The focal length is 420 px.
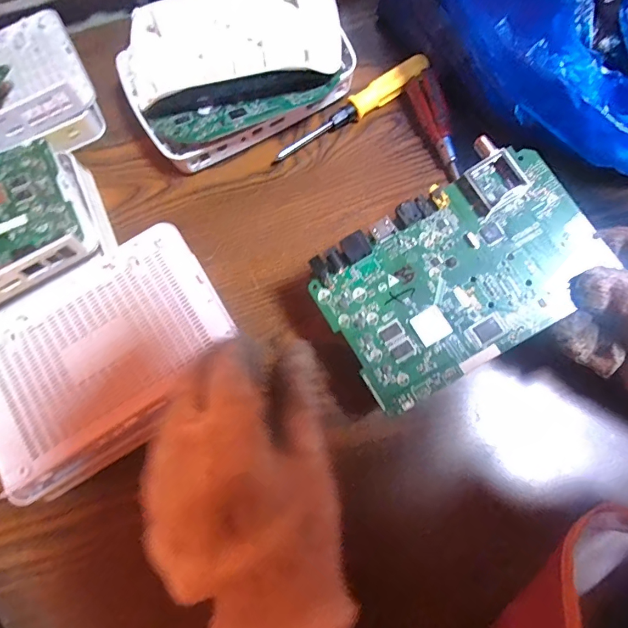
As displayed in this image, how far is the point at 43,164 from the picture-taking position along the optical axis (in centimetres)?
32.6

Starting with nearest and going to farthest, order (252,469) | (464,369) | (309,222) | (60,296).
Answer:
1. (252,469)
2. (464,369)
3. (60,296)
4. (309,222)

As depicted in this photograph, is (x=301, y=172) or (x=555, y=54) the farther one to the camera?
(x=301, y=172)

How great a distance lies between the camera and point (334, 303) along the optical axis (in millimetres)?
269

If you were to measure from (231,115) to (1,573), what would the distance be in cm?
36.4

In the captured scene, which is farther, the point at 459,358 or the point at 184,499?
the point at 459,358

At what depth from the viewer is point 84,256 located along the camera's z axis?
0.311m

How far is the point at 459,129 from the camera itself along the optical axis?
14.80 inches

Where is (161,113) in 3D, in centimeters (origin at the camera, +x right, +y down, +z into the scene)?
(-12.3, -16.1, 33.4)

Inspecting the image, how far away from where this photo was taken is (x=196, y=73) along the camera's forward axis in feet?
1.127

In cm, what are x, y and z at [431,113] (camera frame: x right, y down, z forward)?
(9.9, -16.9, 35.1)

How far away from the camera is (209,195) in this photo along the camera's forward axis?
0.355m

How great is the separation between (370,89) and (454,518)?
0.339 meters

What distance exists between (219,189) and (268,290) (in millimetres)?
103

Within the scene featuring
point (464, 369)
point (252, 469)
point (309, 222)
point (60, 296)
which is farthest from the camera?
point (309, 222)

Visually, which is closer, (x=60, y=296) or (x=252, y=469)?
(x=252, y=469)

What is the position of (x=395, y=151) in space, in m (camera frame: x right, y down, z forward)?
(0.070, -0.140, 0.360)

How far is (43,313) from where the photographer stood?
0.299 metres

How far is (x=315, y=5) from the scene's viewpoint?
35.1cm

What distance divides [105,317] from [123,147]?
0.168 meters

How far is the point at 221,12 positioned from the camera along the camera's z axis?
0.357 metres

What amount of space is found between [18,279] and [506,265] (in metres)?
0.334

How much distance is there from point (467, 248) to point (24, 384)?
0.309 m
